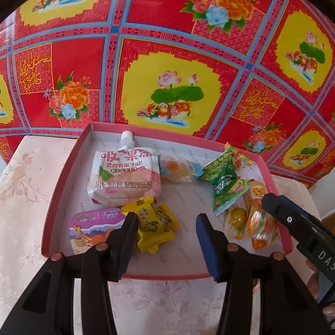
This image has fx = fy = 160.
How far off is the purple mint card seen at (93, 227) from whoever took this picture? approximately 12 cm
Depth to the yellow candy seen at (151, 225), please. approximately 13 cm
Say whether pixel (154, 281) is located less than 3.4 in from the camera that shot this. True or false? false
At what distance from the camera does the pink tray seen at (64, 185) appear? approximately 13 cm
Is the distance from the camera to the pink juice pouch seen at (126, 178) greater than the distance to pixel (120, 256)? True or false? true
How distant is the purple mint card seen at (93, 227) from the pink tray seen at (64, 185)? approximately 5 cm
